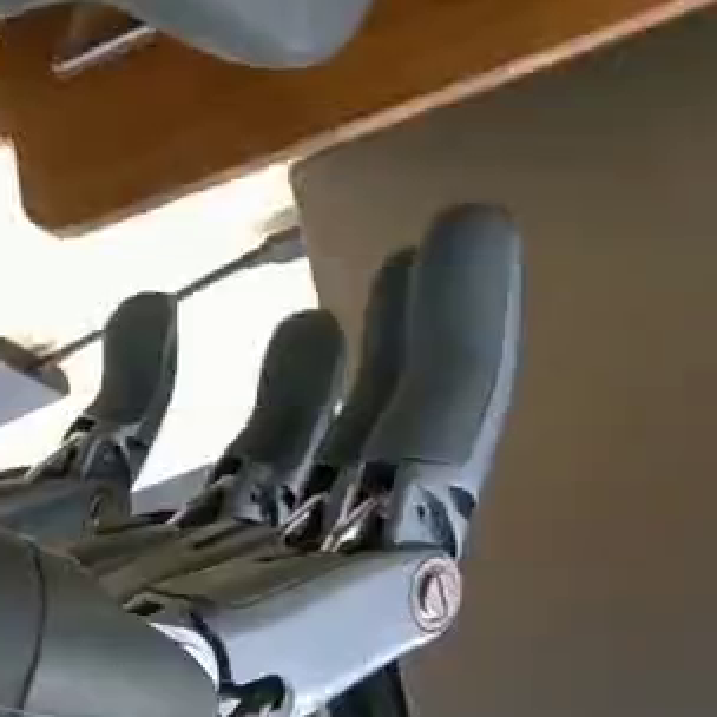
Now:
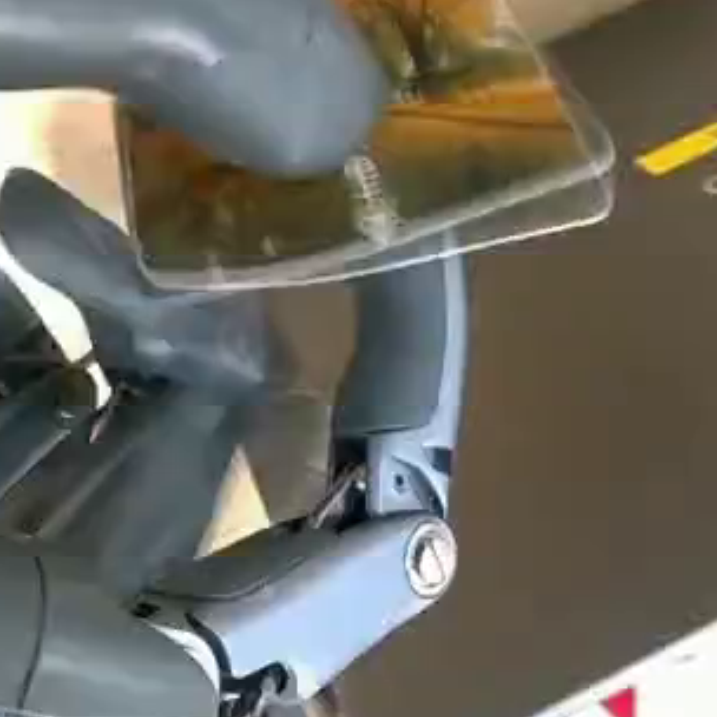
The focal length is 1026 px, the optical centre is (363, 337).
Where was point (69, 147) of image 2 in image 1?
hidden
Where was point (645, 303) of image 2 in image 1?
out of view
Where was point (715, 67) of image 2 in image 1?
out of view
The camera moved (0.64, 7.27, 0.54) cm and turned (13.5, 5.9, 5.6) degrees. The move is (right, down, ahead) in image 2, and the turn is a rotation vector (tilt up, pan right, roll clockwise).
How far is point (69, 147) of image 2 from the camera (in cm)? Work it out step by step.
In image 1: hidden, so can't triangulate
Estimated depth ≈ 33.6 cm
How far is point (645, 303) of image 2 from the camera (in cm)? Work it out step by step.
In image 1: out of view, so can't triangulate
Estimated depth ≈ 25.5 cm
